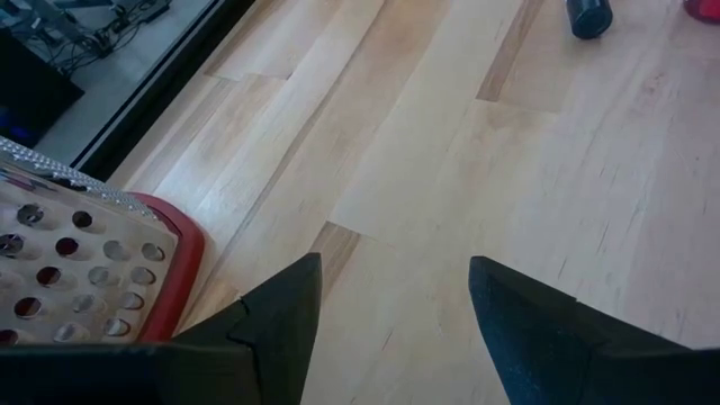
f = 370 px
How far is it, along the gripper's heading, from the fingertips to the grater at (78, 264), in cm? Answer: About 3.8 centimeters.
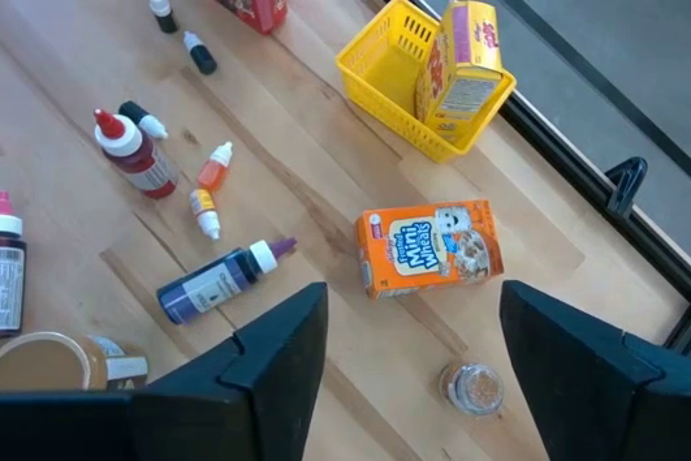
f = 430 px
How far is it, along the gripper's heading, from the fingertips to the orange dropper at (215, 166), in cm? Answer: About 29.1 centimeters.
